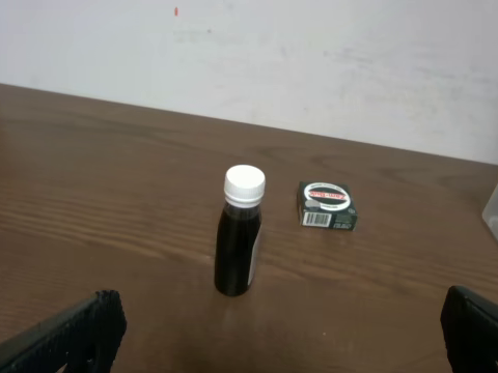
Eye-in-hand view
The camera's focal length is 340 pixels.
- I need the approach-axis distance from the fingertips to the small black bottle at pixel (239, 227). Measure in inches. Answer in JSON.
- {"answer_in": 5.8}
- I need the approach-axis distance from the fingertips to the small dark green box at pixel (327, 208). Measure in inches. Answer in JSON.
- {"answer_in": 10.2}
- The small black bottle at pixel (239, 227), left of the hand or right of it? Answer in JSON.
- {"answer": "left"}
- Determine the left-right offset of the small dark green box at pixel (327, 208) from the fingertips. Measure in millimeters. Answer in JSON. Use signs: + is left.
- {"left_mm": -59}
